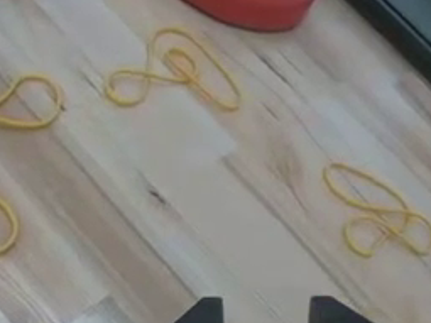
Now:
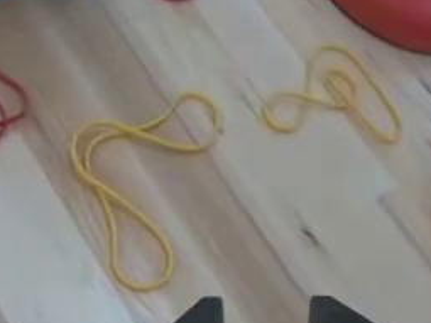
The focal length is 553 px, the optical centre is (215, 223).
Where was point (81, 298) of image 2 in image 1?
out of view
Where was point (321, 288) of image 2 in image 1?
[171, 242]
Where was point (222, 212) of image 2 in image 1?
[67, 180]
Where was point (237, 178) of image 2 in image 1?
[81, 149]
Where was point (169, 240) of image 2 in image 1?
[14, 209]
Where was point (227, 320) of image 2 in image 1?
[77, 277]
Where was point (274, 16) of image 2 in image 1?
[113, 3]
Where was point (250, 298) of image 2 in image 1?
[100, 255]
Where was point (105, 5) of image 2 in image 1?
out of view
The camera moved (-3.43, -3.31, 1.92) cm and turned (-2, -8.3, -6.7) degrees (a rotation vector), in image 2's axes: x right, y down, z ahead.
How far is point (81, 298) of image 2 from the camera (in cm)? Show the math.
Match in image 1: out of view, so can't triangulate
Depth by eye ≈ 23.0 cm
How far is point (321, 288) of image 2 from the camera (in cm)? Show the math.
Match in image 1: (171, 242)
Lens distortion: small
Corrected for the turn = (171, 242) rotated by (2, 8.3, 6.7) degrees = (250, 222)
Disparity in x = 250 − 321 = -71 px
Pixels from centre = 250 − 215 = 35 px
Depth = (focal length × move right − pixels from centre × move ahead) / disparity = (553 × (-3.43) − 35 × 1.92) / (-71) = (-1896.79 − 67.2) / (-71) = -1963.99 / (-71) = 27.7 cm
